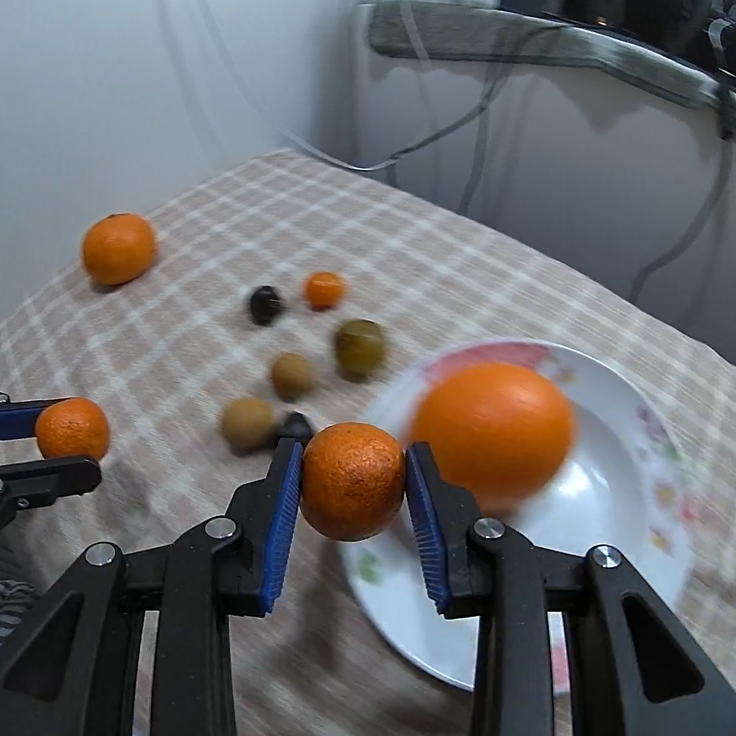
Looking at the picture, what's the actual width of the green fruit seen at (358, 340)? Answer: 2.9 centimetres
